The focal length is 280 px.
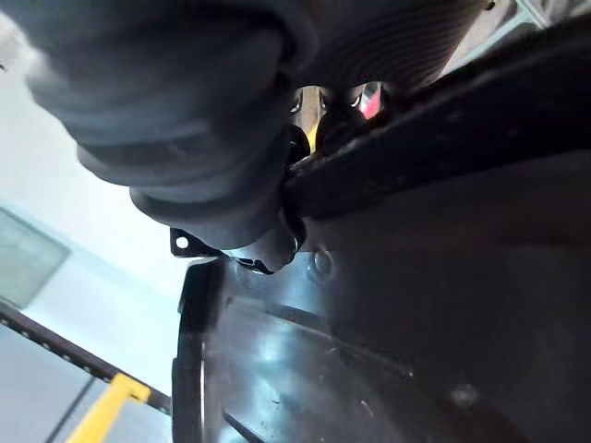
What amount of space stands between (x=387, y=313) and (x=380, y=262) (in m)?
0.018

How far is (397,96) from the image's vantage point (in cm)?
7.6

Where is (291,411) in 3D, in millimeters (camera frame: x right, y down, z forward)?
(1, 88, 138)

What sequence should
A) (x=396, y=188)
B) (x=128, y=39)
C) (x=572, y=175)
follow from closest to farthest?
1. (x=128, y=39)
2. (x=572, y=175)
3. (x=396, y=188)

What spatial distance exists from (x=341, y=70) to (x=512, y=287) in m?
0.071

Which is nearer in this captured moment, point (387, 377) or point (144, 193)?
point (144, 193)

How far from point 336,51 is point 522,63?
36 mm

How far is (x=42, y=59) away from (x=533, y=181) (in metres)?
0.103

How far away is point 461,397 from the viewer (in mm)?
81

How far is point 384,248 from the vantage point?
0.325 ft

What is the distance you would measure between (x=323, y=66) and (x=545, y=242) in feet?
0.229

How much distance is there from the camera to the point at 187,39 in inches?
1.67

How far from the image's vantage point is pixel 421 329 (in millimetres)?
90

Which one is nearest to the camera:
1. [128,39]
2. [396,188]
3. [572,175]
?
[128,39]

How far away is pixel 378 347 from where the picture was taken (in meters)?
0.102

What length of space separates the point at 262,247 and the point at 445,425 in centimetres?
7.8

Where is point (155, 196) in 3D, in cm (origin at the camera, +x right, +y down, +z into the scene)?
(-3.1, -0.8, 6.6)

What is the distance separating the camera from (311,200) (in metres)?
0.099

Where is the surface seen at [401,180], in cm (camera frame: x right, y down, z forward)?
(3.3, -1.5, 8.3)

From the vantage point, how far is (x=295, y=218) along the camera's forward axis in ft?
0.357

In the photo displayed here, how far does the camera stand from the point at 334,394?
0.112 m

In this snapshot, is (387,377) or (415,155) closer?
(415,155)

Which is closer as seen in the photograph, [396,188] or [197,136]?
[197,136]
